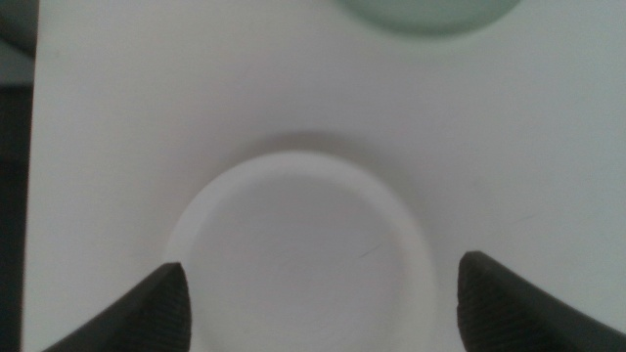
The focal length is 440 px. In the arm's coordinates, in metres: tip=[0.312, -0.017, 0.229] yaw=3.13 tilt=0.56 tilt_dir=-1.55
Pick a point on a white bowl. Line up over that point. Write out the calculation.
White bowl: at (304, 255)
Spot straight below the gripper: (330, 267)
Offset right in the picture ≈ -0.018 m
Offset up in the picture ≈ 0.009 m
Picture right, in the arm's axes = (cos(yaw), sin(yaw)) = (cos(3.13), sin(3.13)) = (-1.000, 0.012)
Picture up, in the arm's axes = (-sin(yaw), cos(yaw)) = (-0.012, -1.000)
Move = offset right × picture right + offset up × picture up = -0.018 × (-1.000, 0.012) + 0.009 × (-0.012, -1.000) = (0.018, -0.009) m
New position = tip + move = (0.312, -0.017) + (0.018, -0.009) = (0.330, -0.026) m
Distance to move = √(0.018² + (-0.009)²) = 0.02012 m
Lined up to begin with (within 0.02 m)? 0.02012 ≥ 0.02, so no
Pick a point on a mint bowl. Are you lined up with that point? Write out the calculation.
Mint bowl: at (424, 15)
Spot straight below the gripper: (330, 267)
Offset right in the picture ≈ 0.081 m
Offset up in the picture ≈ 0.189 m
Picture right, in the arm's axes = (cos(yaw), sin(yaw)) = (cos(3.13), sin(3.13)) = (-1.000, 0.012)
Picture up, in the arm's axes = (-sin(yaw), cos(yaw)) = (-0.012, -1.000)
Move = offset right × picture right + offset up × picture up = 0.081 × (-1.000, 0.012) + 0.189 × (-0.012, -1.000) = (-0.083, -0.188) m
New position = tip + move = (0.312, -0.017) + (-0.083, -0.188) = (0.229, -0.205) m
Distance to move = √((-0.083)² + (-0.188)²) = 0.206 m
Lined up (within 0.02 m)? 0.206 ≥ 0.02, so no
